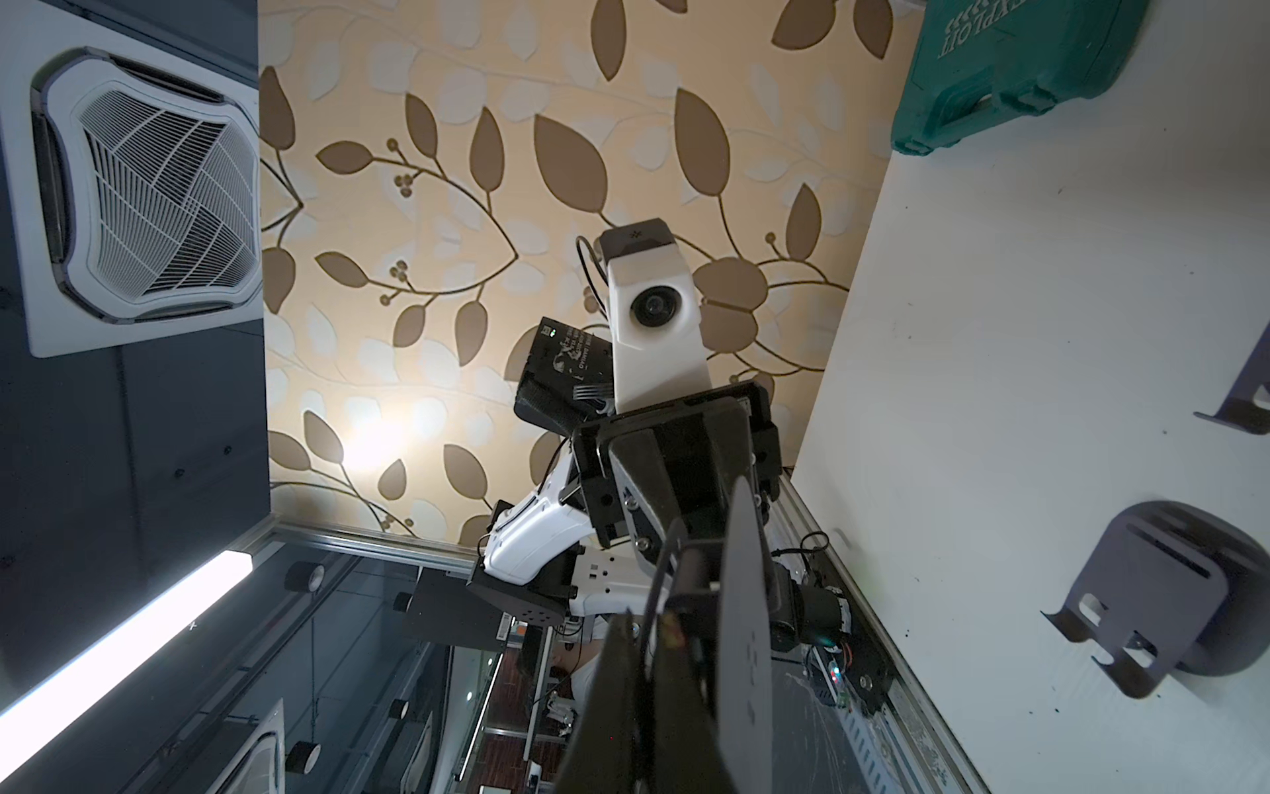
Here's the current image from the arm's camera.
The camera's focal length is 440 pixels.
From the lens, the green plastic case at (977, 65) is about 436 mm away.
